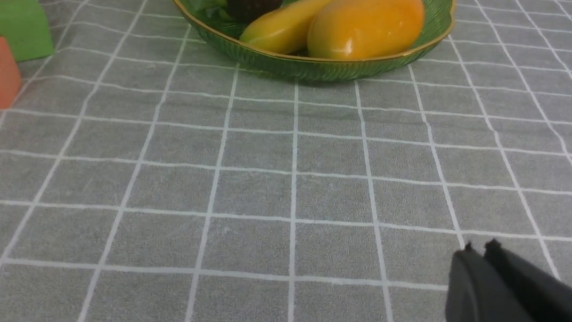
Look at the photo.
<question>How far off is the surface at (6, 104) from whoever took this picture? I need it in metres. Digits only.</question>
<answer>0.336</answer>
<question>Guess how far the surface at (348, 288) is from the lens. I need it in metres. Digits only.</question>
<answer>0.247</answer>
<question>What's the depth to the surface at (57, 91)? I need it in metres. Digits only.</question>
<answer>0.355</answer>
